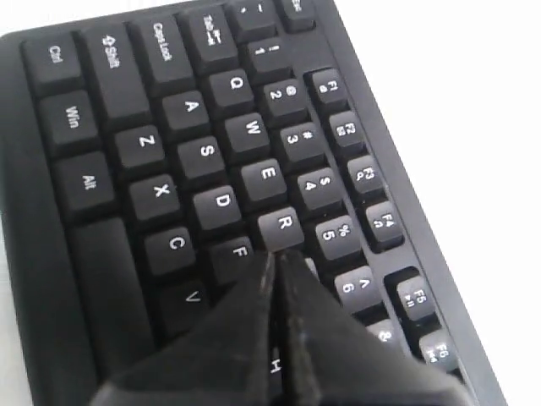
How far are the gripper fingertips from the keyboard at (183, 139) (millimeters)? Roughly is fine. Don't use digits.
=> sixty-eight millimetres
